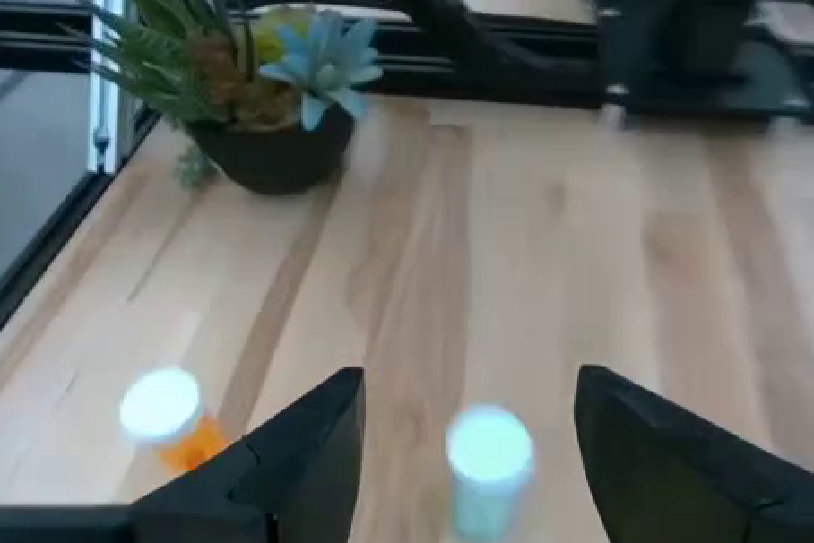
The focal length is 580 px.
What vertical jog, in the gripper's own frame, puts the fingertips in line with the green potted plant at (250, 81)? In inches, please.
The gripper's vertical error to the green potted plant at (250, 81), expressed in its own frame, is 2.1 in up.

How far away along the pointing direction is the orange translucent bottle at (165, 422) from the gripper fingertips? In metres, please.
The axial distance from the jaws to the orange translucent bottle at (165, 422) is 0.064 m.

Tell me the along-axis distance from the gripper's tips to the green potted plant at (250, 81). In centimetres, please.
Moving straight along its axis, the tool tip reaches the level of the green potted plant at (250, 81) after 20.8 cm.

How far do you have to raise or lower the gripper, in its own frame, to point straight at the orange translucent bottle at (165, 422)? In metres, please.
The gripper's vertical error to the orange translucent bottle at (165, 422), expressed in its own frame, is 0.049 m down.

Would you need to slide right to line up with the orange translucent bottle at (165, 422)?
No

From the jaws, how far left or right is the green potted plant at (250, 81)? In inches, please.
The left/right displacement of the green potted plant at (250, 81) relative to the tool tip is 3.7 in to the left.

